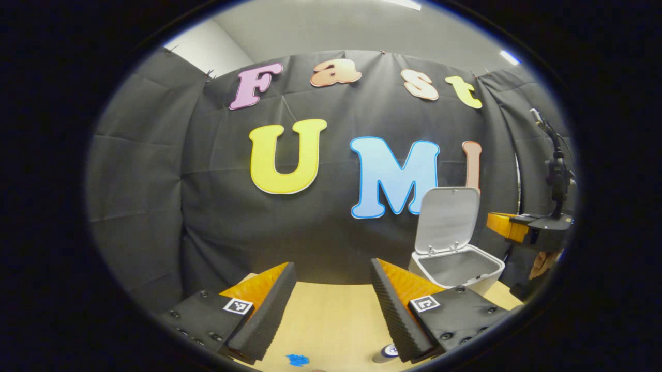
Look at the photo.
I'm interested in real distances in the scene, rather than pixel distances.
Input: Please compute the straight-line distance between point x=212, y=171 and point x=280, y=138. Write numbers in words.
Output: forty-two centimetres
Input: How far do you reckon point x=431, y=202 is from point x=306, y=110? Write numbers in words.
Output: sixty-five centimetres
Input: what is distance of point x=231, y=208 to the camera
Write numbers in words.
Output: sixty-eight centimetres
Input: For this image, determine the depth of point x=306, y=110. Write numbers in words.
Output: sixty-seven centimetres
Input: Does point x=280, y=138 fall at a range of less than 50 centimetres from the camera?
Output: no
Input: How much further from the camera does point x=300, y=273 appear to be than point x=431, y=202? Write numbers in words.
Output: twenty-eight centimetres
